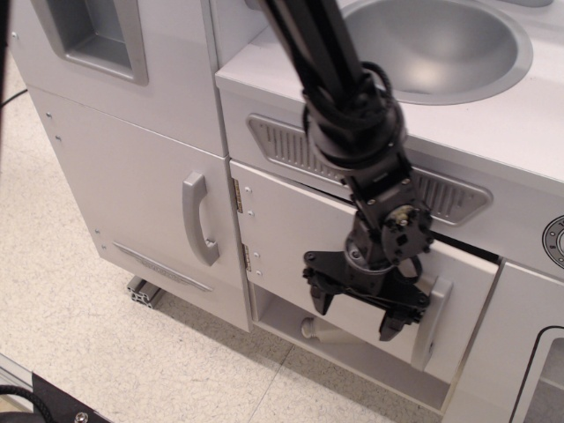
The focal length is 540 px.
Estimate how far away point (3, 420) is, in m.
0.256
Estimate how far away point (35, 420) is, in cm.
25.6
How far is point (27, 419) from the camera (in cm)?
25.6
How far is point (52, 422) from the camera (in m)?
0.255
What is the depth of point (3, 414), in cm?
25.8
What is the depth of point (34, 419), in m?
0.256
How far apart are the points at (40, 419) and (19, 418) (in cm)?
1.0
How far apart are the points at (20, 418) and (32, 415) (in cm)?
0.5
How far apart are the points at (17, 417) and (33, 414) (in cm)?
0.7
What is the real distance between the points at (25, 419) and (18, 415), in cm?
0.4
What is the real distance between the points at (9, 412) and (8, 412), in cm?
0.0
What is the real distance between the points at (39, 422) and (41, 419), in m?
0.002
